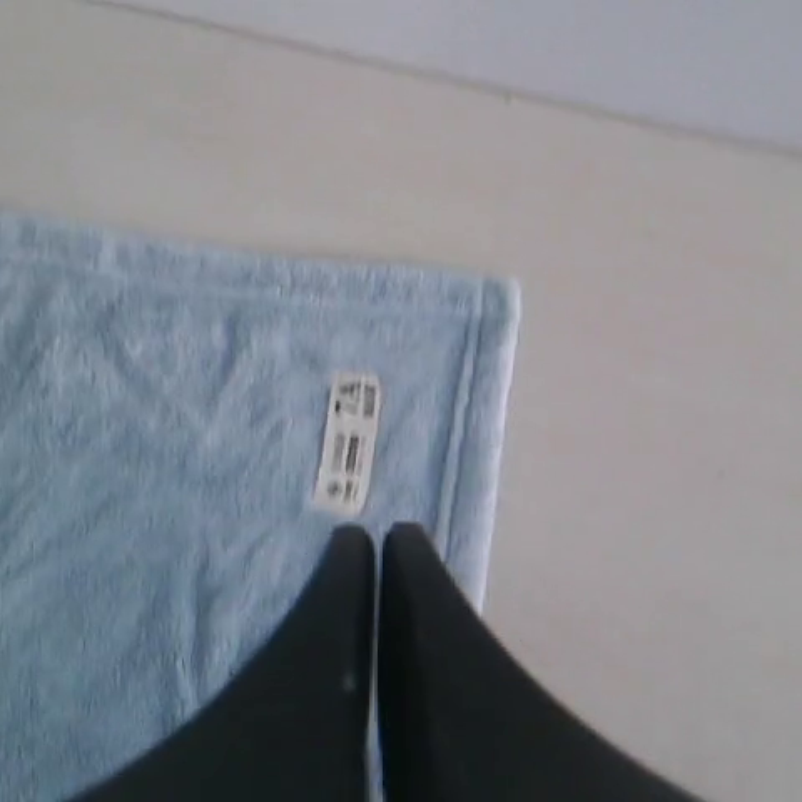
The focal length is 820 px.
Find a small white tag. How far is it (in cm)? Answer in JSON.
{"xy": [341, 492], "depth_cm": 33.0}
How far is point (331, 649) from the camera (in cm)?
8.3
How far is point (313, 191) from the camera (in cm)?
36.5
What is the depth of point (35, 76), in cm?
37.3
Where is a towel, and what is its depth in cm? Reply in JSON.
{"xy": [92, 416], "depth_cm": 33.3}
